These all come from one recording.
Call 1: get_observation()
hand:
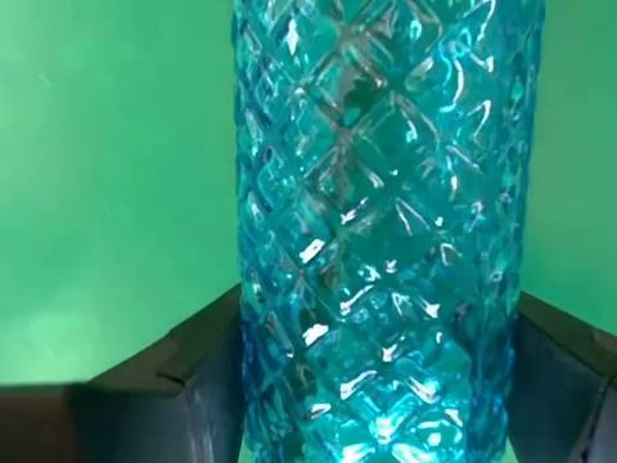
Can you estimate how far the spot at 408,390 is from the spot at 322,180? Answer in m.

around 0.038 metres

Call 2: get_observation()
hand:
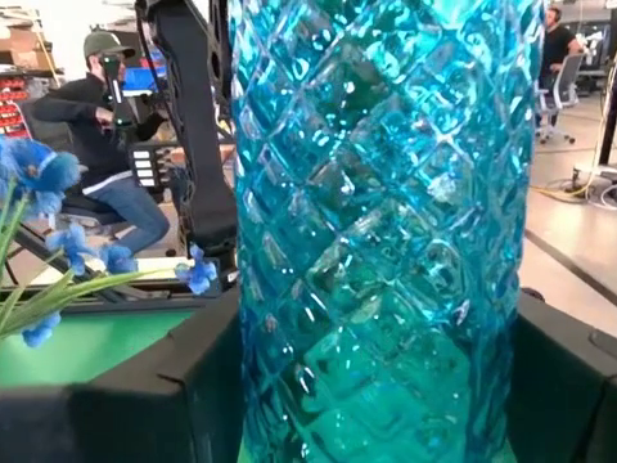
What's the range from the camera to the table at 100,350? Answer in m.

around 0.516 metres

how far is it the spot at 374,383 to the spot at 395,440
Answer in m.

around 0.011 metres

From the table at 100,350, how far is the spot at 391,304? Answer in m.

around 0.540 metres

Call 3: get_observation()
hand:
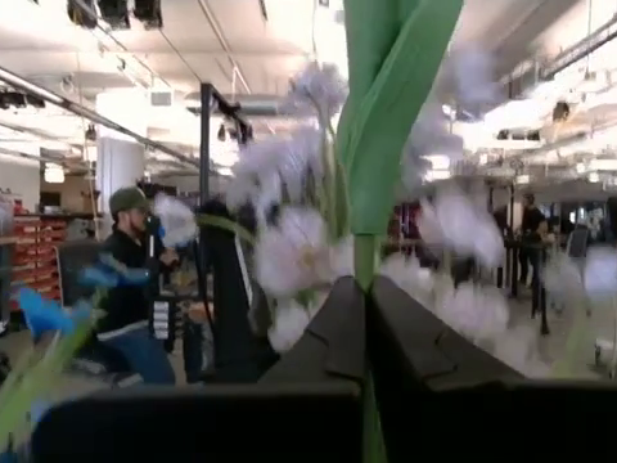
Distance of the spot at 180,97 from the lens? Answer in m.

around 5.081 metres

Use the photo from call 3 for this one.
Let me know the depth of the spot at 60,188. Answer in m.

around 4.831 metres

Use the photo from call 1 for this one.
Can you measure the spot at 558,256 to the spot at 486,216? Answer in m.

around 0.057 metres

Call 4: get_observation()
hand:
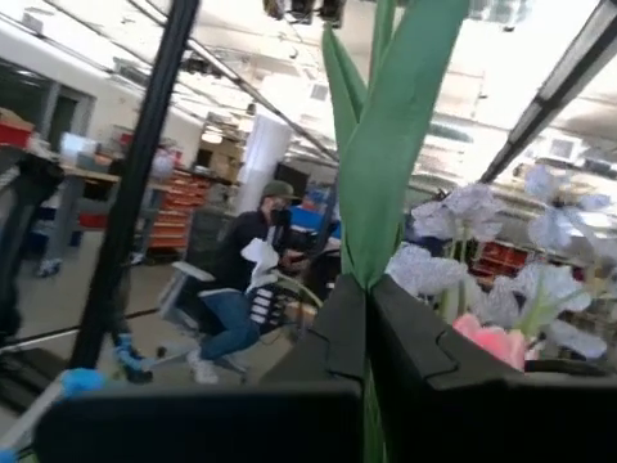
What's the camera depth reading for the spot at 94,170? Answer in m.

around 3.692 metres

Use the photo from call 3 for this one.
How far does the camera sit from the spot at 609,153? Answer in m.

around 4.581 metres

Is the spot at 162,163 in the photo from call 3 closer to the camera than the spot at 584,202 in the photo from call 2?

no

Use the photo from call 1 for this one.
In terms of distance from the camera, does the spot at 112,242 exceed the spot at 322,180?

yes

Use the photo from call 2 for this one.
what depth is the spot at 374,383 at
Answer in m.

around 0.070 metres

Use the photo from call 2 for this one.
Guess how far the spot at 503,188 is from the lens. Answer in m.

around 0.069 metres

